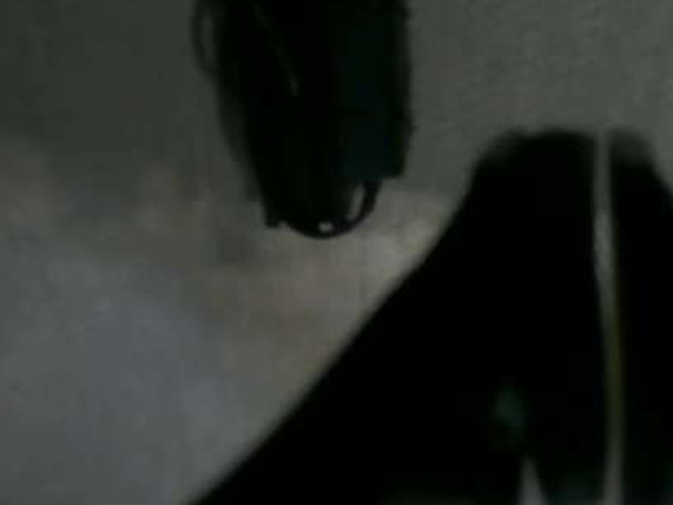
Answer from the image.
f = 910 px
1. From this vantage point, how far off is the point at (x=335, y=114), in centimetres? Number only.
64.1
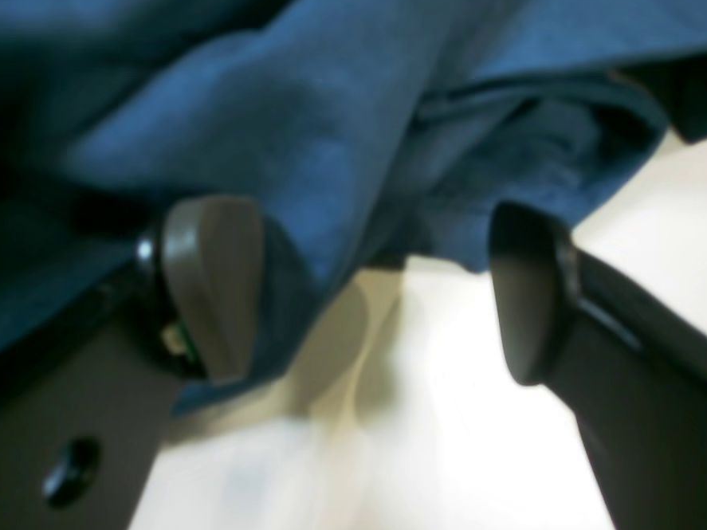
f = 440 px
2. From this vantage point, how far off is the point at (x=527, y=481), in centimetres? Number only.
14.2
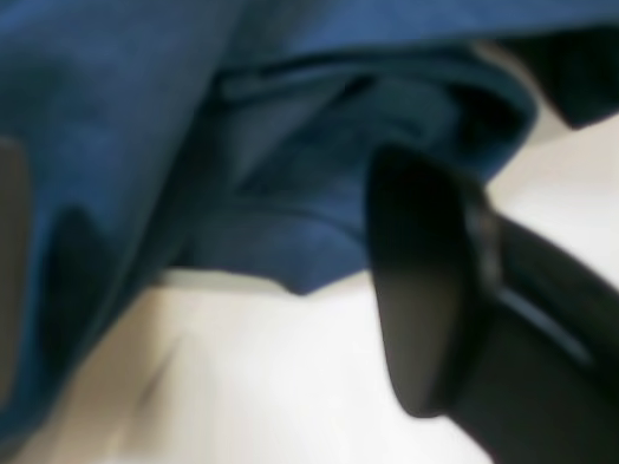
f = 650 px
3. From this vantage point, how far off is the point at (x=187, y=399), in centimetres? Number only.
16.0
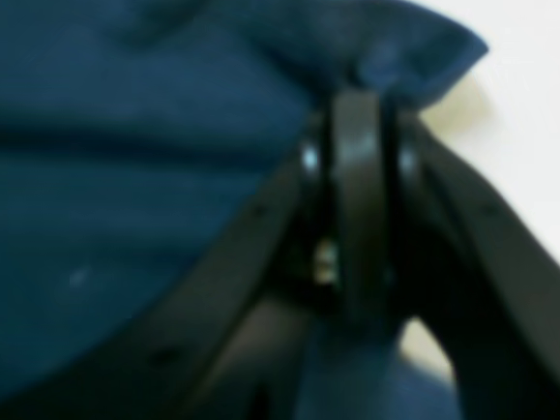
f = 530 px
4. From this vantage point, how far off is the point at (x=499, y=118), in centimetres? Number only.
11.0
